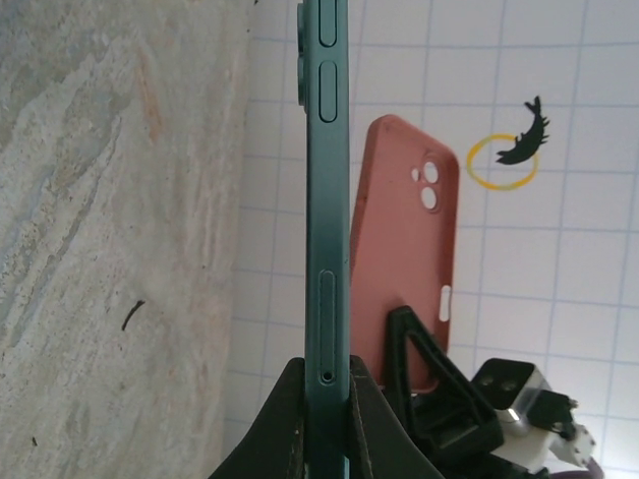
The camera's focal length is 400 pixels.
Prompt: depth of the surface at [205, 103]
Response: Relative to the camera, the surface at [205, 103] sits at a depth of 33.5 centimetres.

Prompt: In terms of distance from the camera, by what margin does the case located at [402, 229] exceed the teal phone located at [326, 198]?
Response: Measured from the camera, the case located at [402, 229] sits behind the teal phone located at [326, 198] by 15.9 centimetres.

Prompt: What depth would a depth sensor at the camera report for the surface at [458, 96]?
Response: The distance from the camera to the surface at [458, 96] is 47.1 centimetres.

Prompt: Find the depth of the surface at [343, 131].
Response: The surface at [343, 131] sits 7.3 centimetres from the camera.

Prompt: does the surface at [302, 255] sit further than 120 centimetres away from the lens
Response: no

